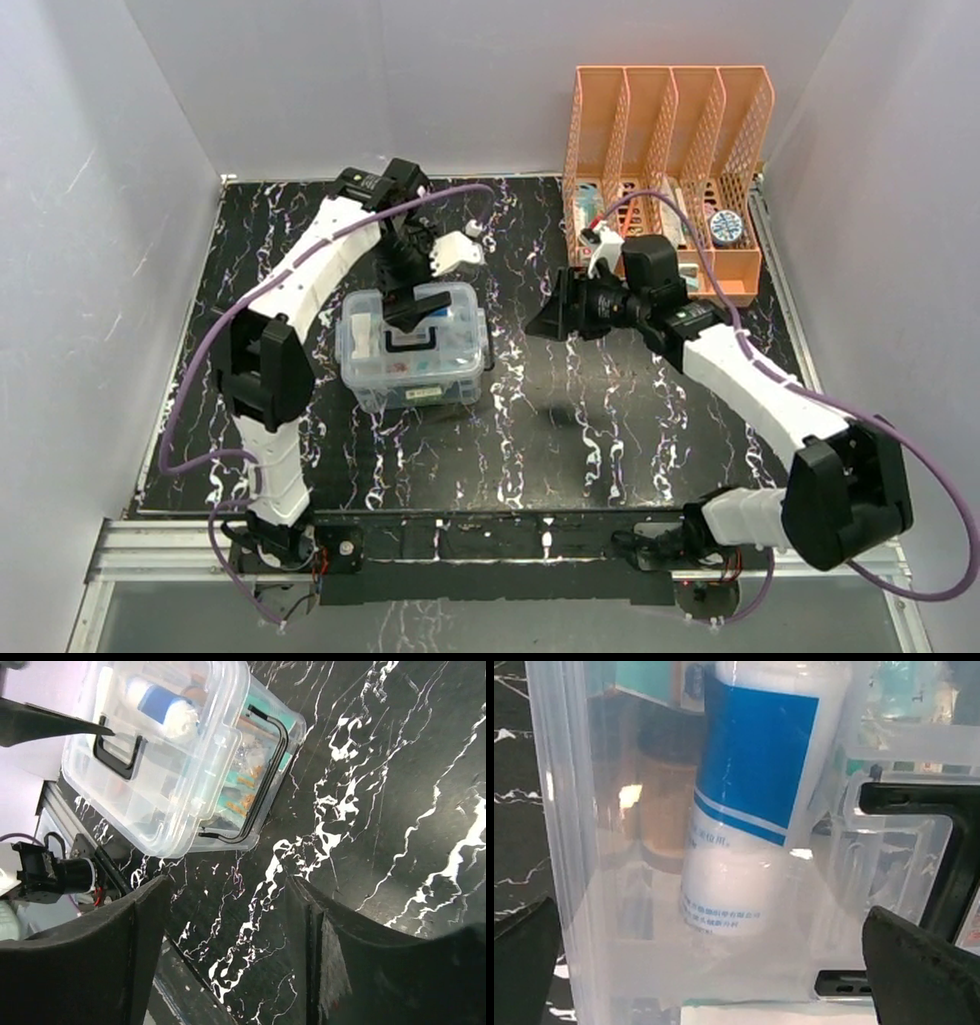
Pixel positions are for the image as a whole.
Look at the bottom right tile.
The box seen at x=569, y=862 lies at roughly 14.7 centimetres from the camera.
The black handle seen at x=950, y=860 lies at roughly 14.6 centimetres from the camera.
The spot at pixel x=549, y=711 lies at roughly 12.3 centimetres from the camera.
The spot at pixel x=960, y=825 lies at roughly 14.0 centimetres from the camera.
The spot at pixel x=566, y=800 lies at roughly 13.6 centimetres from the camera.
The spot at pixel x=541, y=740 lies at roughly 12.8 centimetres from the camera.
